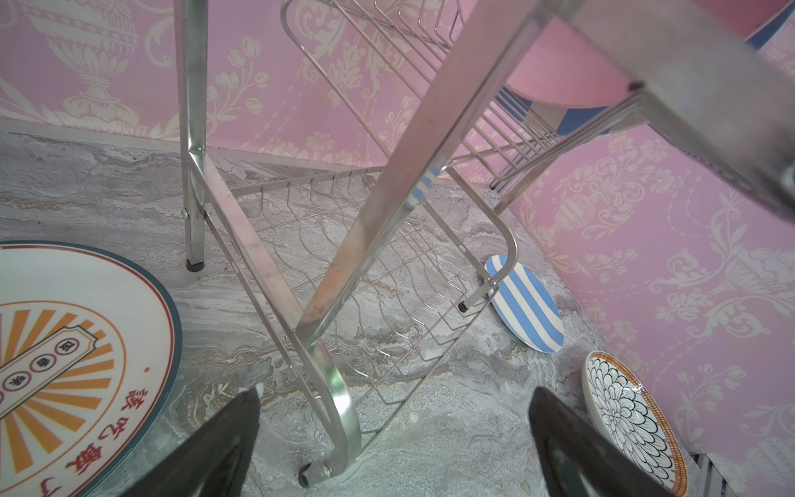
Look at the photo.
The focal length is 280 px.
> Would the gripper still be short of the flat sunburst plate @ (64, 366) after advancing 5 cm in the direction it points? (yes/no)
Yes
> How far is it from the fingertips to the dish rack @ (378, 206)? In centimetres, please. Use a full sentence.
The distance separating the dish rack @ (378, 206) from the fingertips is 6.2 cm.
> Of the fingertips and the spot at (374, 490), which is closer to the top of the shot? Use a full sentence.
The fingertips are nearer the top of the shot than the spot at (374, 490).
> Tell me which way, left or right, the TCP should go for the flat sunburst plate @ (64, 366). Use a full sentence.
Relative to the end effector, the flat sunburst plate @ (64, 366) falls on the left.
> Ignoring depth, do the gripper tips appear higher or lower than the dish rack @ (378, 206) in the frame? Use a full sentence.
The gripper tips are lower in the frame.
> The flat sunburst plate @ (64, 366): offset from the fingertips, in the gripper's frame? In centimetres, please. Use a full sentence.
The hand-frame displacement from the fingertips to the flat sunburst plate @ (64, 366) is 24.9 cm to the left, 8.4 cm down and 8.6 cm forward.
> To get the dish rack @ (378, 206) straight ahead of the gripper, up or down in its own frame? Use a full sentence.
In the end effector's frame, the vertical direction toward the dish rack @ (378, 206) is up.
